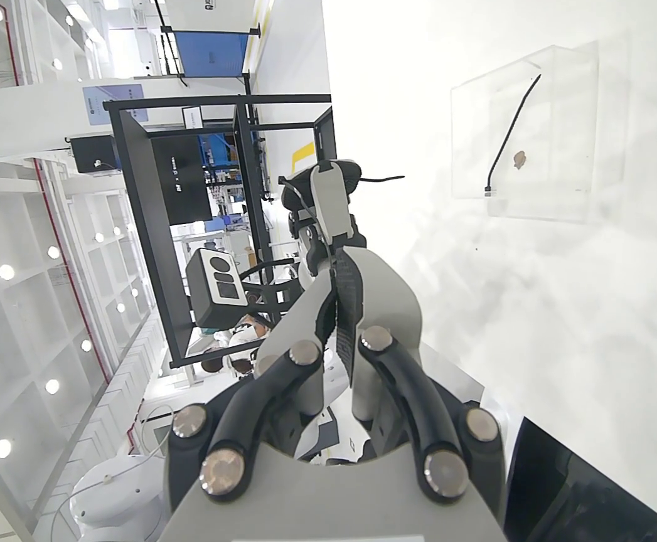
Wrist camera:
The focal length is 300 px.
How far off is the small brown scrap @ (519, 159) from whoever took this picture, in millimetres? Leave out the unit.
237

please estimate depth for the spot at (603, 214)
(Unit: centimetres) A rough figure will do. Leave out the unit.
18

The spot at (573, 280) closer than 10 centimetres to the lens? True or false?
false

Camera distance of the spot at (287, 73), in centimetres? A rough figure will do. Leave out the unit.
296

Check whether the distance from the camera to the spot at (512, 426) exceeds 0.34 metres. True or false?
true

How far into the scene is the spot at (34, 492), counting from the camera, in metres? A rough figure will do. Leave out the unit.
2.81

